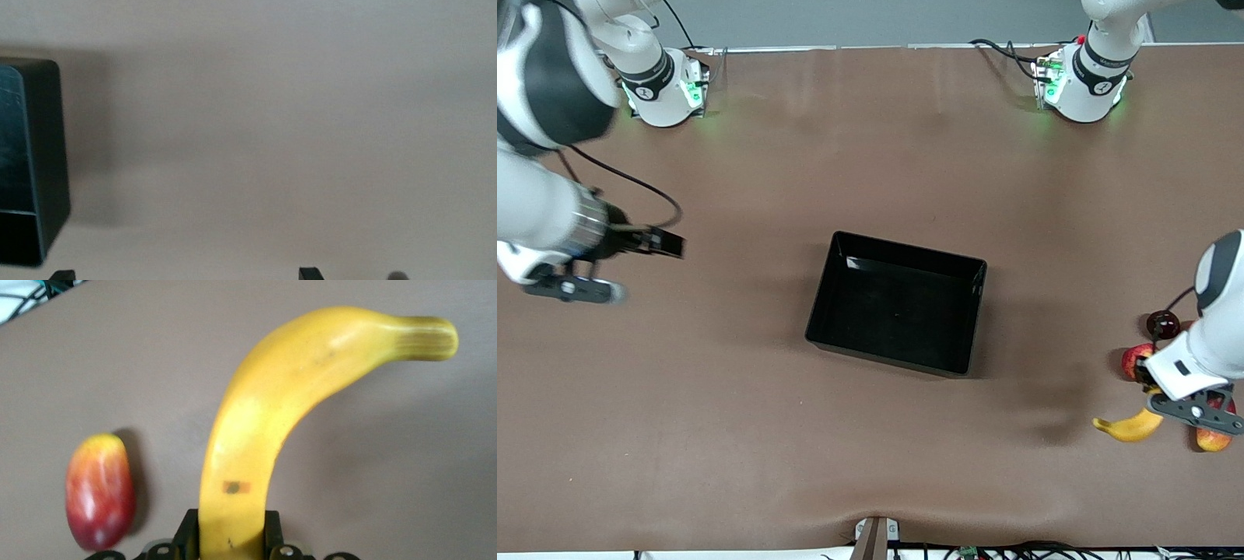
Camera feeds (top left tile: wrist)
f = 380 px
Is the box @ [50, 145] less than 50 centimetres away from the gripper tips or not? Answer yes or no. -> Yes.
